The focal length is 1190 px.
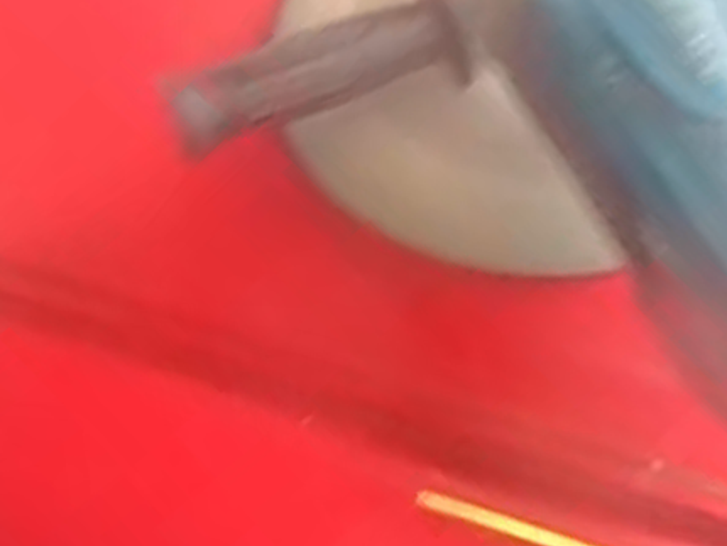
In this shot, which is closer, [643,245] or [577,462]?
[643,245]

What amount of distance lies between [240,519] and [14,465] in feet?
0.374

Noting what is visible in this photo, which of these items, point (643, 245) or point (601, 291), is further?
point (601, 291)

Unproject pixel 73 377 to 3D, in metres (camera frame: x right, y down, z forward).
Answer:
(-0.134, 0.049, 0.542)

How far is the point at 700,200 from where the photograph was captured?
397 mm

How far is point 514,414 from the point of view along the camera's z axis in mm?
514

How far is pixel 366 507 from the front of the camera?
51.6cm

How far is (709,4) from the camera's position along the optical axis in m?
0.422

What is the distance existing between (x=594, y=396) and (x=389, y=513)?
10.0 centimetres

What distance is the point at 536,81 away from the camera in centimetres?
44.3

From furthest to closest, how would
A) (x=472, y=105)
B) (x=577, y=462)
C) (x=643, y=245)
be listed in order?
(x=472, y=105), (x=577, y=462), (x=643, y=245)

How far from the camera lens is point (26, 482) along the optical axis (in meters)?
0.543

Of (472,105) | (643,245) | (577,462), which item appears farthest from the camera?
(472,105)

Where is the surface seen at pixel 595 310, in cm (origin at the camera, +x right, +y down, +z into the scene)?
(9.8, 1.6, 51.5)

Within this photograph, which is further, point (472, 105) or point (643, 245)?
point (472, 105)

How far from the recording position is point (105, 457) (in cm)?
53.5

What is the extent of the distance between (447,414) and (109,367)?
15.6 cm

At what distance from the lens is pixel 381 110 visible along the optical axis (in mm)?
556

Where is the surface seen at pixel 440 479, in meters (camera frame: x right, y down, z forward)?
(0.033, 0.089, 0.514)

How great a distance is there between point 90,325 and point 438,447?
0.169 m

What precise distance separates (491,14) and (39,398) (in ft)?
0.869

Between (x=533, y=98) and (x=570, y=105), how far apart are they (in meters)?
0.016

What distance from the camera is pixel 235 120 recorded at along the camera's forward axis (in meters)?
0.461
